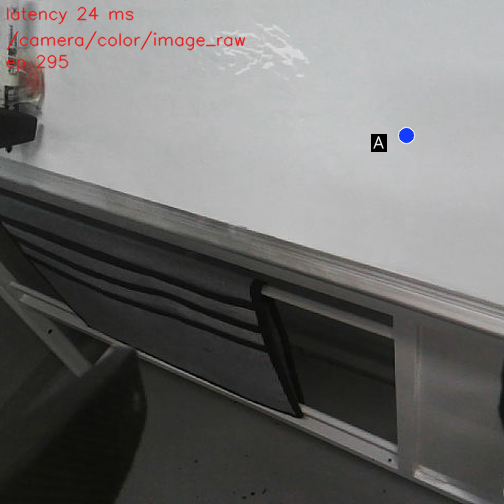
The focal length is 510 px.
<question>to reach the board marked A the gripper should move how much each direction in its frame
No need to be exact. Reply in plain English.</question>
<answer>5 centimeters right, 2 centimeters up and 20 centimeters forward from the fingertips.</answer>
